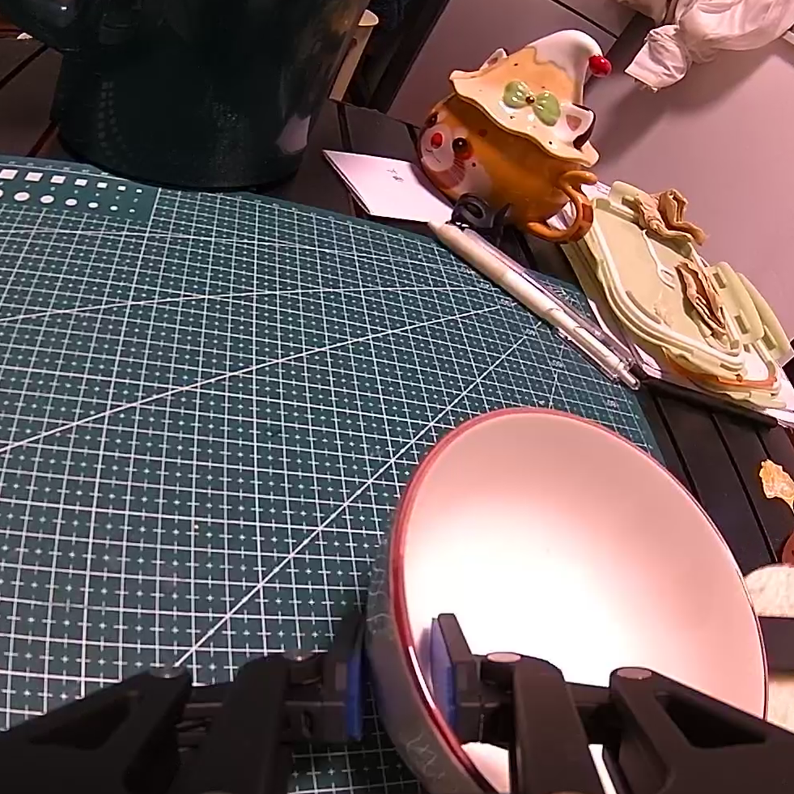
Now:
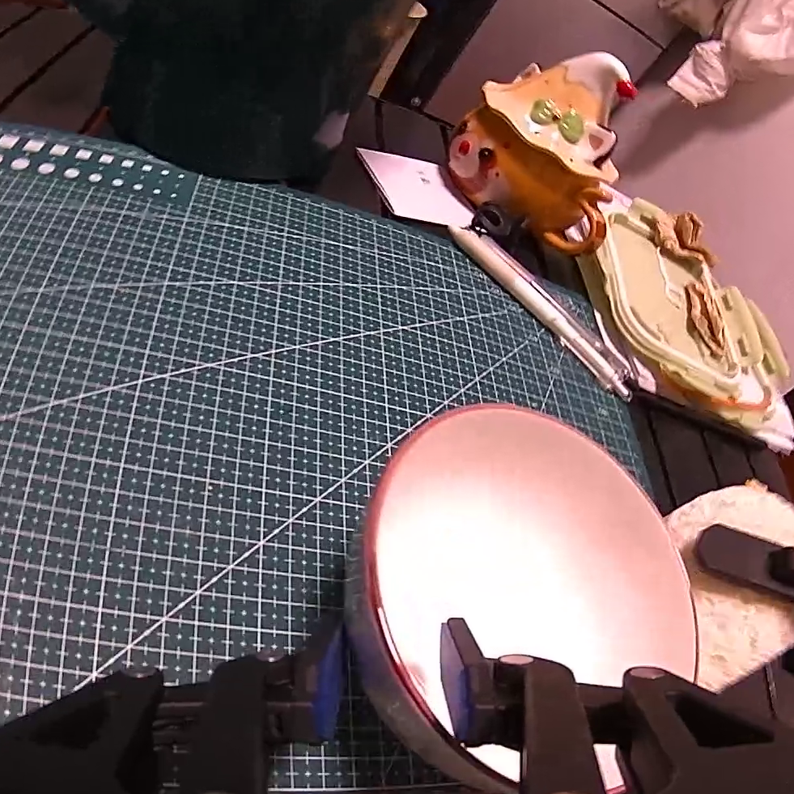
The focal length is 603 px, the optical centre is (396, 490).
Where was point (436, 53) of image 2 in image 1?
[395, 54]
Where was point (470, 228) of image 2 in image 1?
[451, 223]
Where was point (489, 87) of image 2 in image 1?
[456, 75]
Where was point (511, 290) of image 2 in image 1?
[502, 283]
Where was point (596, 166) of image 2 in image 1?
[575, 147]
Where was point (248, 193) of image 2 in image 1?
[212, 202]
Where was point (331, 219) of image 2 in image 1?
[303, 223]
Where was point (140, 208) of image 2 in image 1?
[97, 226]
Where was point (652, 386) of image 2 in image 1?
[657, 372]
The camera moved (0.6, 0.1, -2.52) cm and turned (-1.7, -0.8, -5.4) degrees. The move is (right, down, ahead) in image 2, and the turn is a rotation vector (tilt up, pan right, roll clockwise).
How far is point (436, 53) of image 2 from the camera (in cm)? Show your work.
In image 1: (395, 54)
Lens distortion: too large to triangulate
Depth ≈ 124.8 cm
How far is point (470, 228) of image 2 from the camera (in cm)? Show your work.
In image 1: (451, 223)
Lens distortion: too large to triangulate
Depth ≈ 34.1 cm
